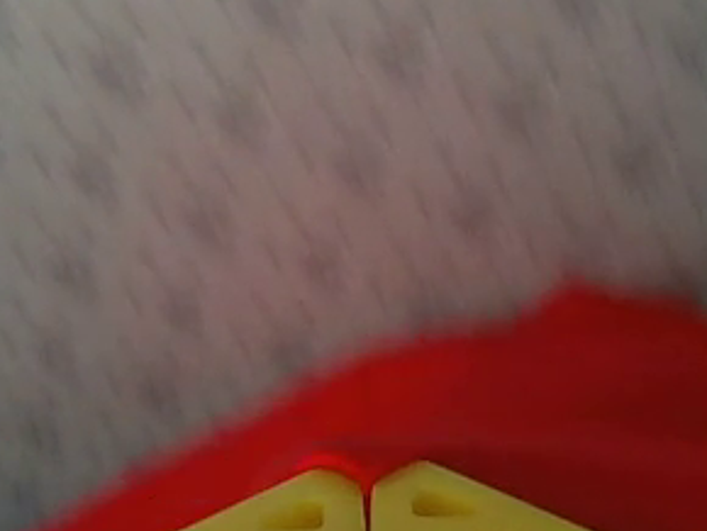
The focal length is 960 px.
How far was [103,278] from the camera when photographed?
71.4 cm

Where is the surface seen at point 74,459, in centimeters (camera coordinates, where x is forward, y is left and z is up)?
(82.8, 23.6, -16.2)

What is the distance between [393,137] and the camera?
24.83 inches

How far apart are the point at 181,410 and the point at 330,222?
0.222 metres

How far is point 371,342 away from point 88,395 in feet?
0.777

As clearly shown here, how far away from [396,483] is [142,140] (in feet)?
1.914

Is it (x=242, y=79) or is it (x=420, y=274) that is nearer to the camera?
(x=242, y=79)

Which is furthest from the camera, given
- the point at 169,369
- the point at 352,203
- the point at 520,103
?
the point at 169,369

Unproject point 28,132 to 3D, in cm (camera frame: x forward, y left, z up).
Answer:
(64.4, 22.3, 9.1)

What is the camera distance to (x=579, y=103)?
0.609 m

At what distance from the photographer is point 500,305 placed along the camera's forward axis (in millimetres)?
708

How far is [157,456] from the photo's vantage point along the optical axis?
0.820m

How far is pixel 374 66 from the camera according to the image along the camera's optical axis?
60.2 cm

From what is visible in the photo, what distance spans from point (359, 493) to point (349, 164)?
1.856ft

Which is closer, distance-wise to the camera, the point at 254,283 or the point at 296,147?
the point at 296,147

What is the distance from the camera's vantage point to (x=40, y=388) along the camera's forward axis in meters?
0.782

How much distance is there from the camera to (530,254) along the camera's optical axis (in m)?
0.680

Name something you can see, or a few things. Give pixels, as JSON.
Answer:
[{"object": "red t-shirt", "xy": [596, 403]}]
